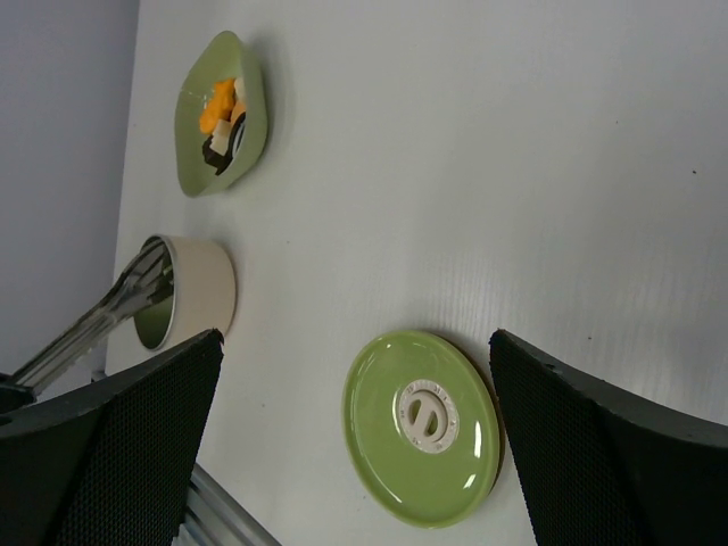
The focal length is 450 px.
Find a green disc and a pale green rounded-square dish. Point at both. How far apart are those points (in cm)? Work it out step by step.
Green disc: pixel (421, 421), depth ≈ 26.4 cm
Pale green rounded-square dish: pixel (225, 59), depth ≈ 44.3 cm
Gap across the image ≈ 34.9 cm
Depth gap = 44.3 − 26.4 = 17.9 cm
Distance = √(gap across the image² + depth gap²) = √(34.9² + 17.9²) = 39.2 cm
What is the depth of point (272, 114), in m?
0.413
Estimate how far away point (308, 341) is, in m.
0.360
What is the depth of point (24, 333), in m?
0.710
